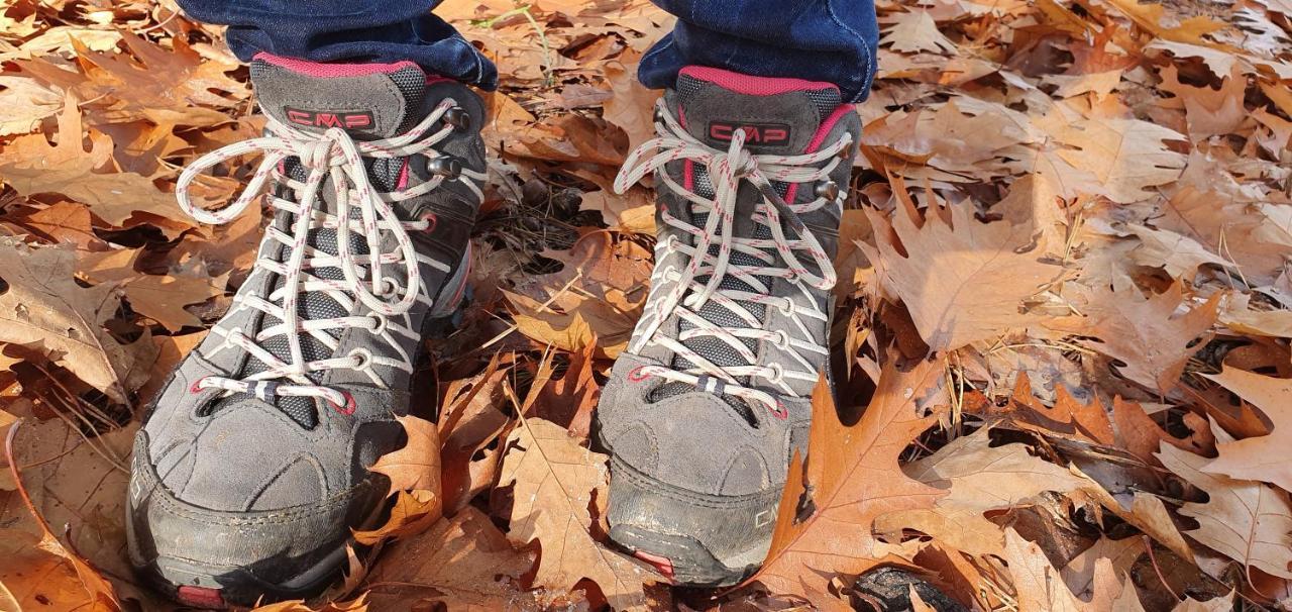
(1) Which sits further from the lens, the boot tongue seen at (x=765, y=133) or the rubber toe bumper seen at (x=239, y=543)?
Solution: boot tongue
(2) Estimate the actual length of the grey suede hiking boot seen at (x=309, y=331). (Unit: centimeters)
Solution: 26.9
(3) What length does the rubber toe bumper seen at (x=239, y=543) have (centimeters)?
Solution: 9.1
